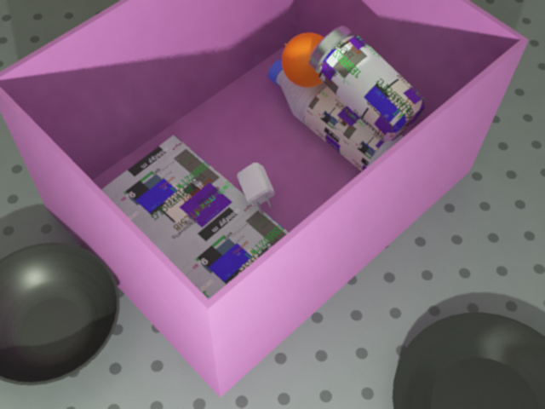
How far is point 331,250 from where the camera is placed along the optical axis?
0.664 metres

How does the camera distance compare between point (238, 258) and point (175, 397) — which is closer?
point (175, 397)

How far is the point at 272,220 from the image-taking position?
0.798 metres

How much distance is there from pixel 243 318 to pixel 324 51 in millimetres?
303

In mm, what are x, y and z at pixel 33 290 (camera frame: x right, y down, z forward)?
(-254, 92, 767)

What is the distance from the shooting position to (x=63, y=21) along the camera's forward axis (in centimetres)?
98.4

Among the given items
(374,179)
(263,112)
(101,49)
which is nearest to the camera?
(374,179)

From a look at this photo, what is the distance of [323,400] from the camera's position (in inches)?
28.34

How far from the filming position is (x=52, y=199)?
760 mm

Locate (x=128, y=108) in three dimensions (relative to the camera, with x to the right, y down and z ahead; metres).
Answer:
(-0.161, -0.107, 0.808)

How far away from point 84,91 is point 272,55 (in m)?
0.301

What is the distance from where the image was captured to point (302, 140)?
884 mm

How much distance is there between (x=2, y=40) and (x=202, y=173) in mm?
361

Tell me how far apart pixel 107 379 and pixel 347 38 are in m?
0.426

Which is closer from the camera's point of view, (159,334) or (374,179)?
(374,179)

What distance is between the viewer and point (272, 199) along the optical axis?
83.8 cm

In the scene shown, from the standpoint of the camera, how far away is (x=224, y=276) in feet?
2.497
